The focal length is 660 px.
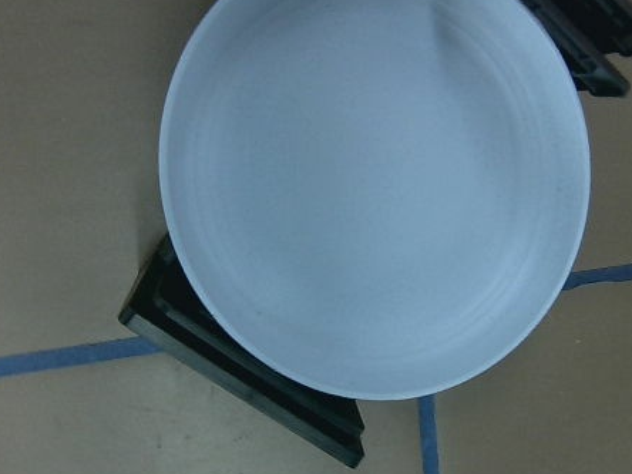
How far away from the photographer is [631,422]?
0.393m

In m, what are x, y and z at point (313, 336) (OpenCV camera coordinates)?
(-0.001, 0.047, 0.310)

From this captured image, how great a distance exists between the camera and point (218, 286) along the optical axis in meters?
0.287

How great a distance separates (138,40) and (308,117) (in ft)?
0.277

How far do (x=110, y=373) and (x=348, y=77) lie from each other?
0.614ft

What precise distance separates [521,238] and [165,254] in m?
0.174

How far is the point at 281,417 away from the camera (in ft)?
0.909

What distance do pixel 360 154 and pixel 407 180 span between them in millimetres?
27

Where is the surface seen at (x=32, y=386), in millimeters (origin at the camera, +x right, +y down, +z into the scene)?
(-139, 74, 334)

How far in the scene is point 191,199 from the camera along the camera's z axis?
0.283 metres

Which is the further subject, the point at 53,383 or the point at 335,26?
the point at 53,383

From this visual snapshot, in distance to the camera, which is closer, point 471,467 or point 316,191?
point 316,191

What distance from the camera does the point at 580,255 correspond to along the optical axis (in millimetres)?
368

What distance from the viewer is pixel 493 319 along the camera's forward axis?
322mm

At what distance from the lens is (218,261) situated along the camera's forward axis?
0.292 meters

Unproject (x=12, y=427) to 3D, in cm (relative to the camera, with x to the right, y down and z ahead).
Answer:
(-15.0, 9.5, 33.5)

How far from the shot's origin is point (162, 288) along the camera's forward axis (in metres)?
0.283

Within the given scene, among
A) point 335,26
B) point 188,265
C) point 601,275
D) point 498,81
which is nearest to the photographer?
point 188,265

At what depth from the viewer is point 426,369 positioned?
0.309 meters

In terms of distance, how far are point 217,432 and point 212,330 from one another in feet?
0.331

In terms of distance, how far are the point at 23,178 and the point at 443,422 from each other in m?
0.253

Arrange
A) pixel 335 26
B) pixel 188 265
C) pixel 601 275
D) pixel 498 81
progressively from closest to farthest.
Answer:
1. pixel 188 265
2. pixel 335 26
3. pixel 498 81
4. pixel 601 275
